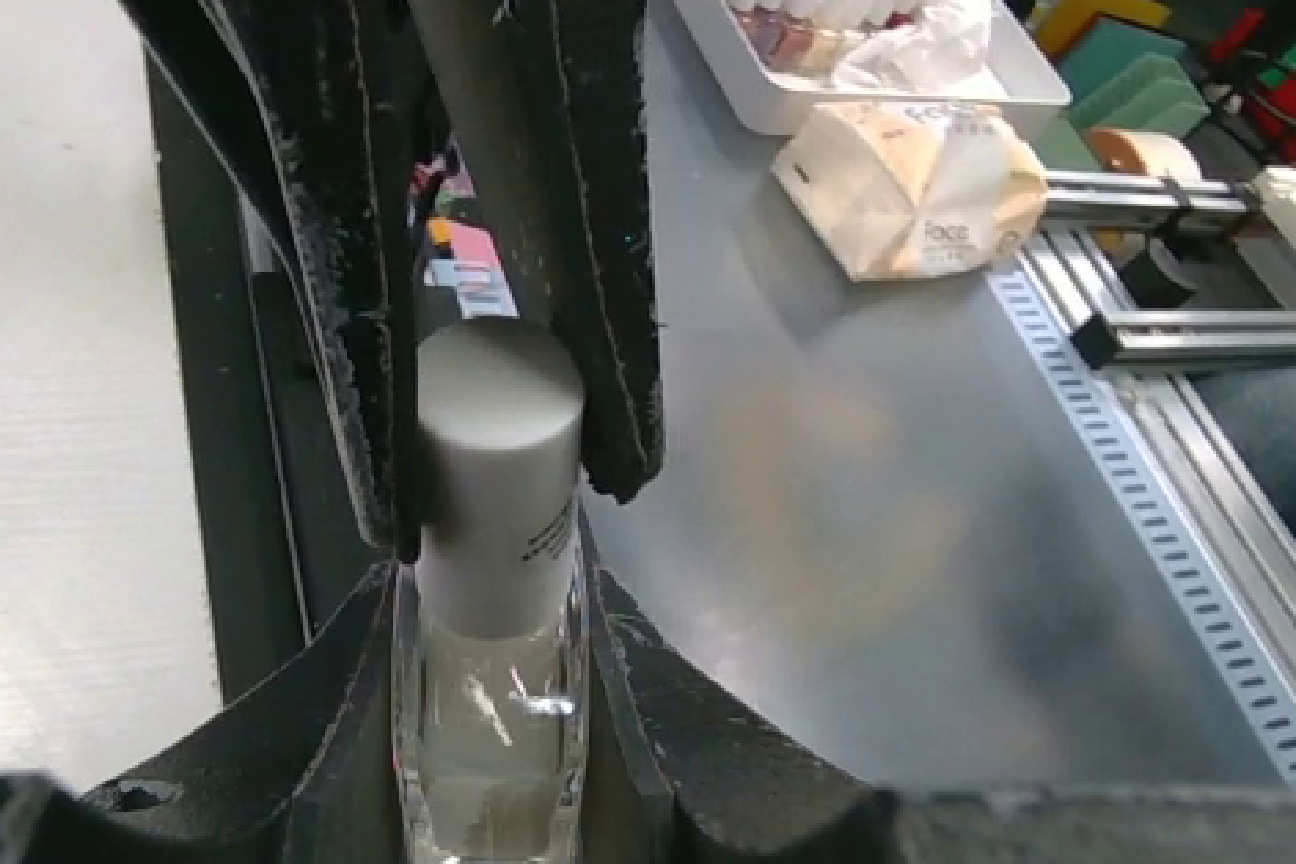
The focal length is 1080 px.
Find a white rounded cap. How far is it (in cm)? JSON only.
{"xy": [504, 394], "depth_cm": 9.0}
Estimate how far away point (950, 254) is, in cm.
64.6
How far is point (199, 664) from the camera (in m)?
0.403
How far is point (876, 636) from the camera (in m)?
0.502
